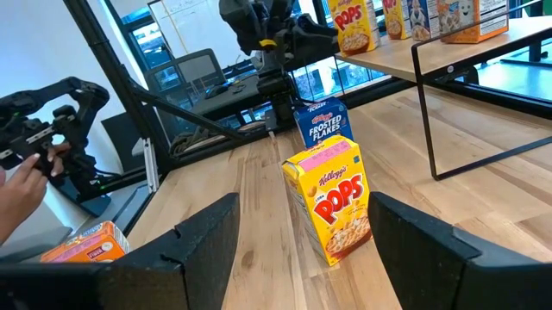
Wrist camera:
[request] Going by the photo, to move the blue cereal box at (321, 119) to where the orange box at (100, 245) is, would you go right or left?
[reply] left
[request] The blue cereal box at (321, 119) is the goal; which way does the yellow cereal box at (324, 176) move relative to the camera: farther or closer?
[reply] farther
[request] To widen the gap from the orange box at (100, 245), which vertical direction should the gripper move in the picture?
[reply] up
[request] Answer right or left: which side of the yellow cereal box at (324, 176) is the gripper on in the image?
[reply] left
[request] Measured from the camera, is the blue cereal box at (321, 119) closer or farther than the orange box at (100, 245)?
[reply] farther
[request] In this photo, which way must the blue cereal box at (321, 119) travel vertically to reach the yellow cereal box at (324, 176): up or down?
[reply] down
